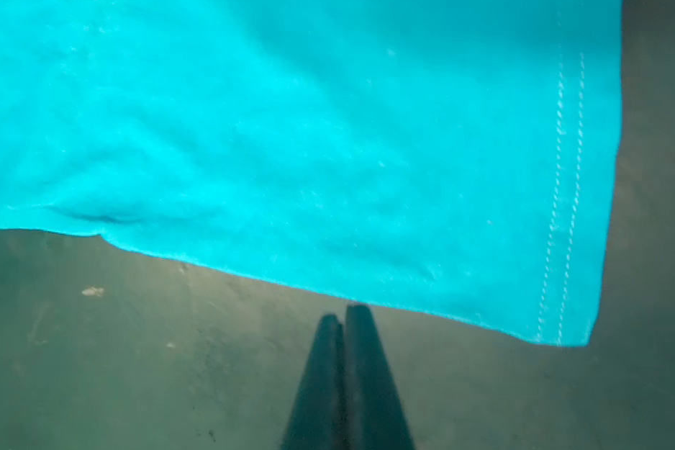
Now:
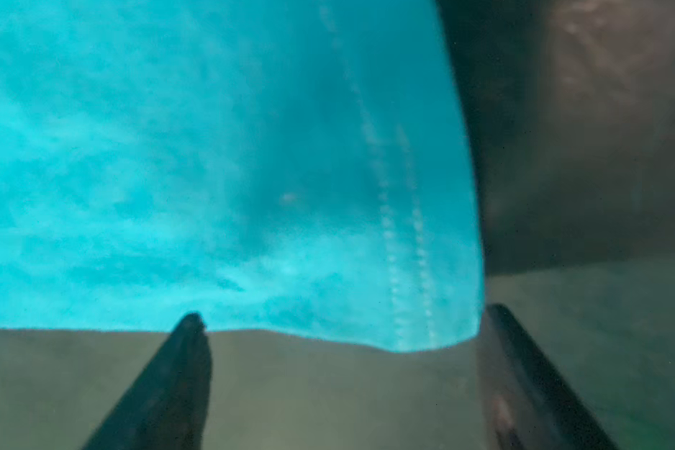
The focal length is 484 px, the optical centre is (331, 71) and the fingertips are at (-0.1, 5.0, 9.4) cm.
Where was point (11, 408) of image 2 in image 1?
[190, 356]
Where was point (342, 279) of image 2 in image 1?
[507, 285]
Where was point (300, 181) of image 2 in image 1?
[500, 214]
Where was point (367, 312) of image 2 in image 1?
[518, 310]
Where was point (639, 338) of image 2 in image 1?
out of view
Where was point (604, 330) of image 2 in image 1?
[674, 363]
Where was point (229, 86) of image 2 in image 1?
[481, 147]
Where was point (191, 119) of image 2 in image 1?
[448, 160]
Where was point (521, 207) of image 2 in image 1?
[630, 261]
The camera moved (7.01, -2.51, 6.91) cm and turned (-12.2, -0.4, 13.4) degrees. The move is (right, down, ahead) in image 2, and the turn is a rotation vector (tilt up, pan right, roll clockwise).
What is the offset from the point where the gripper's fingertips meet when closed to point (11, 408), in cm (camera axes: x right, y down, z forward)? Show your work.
Match in image 1: (190, 356)
Lens distortion: small
Without the rotation = (190, 356) rotated by (12.2, 0.4, -13.4) degrees = (259, 253)
Shift in x = 259 − 11 = 248 px
Pixels from centre = 259 − 331 = -72 px
Depth = (focal length × move right − pixels from centre × move ahead) / shift = (484 × 7.01 − (-72) × 6.91) / 248 = (3392.84 − (-497.52)) / 248 = 3890.36 / 248 = 15.7 cm
Right of the camera ≈ -10.4 cm
Down from the camera ≈ 10.3 cm
Offset = (right, down, depth) − fingertips = (-10.4, 10.3, 15.7) − (-0.1, 5.0, 9.4) = (-10.3, 5.3, 6.3) cm
If I closed now, would that point be between the fingertips? no
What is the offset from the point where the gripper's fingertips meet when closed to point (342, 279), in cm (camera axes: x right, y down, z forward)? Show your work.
Match in image 1: (507, 285)
Lens distortion: small
Without the rotation = (507, 285) rotated by (12.2, 0.4, -13.4) degrees = (531, 129)
Shift in x = 531 − 342 = 189 px
Pixels from centre = 531 − 331 = 200 px
Depth = (focal length × move right − pixels from centre × move ahead) / shift = (484 × 7.01 − 200 × 6.91) / 189 = (3392.84 − 1382) / 189 = 2010.84 / 189 = 10.6 cm
Right of the camera ≈ 0.3 cm
Down from the camera ≈ 4.3 cm
Offset = (right, down, depth) − fingertips = (0.3, 4.3, 10.6) − (-0.1, 5.0, 9.4) = (0.4, -0.7, 1.2) cm
If I closed now, would that point be between the fingertips? maybe
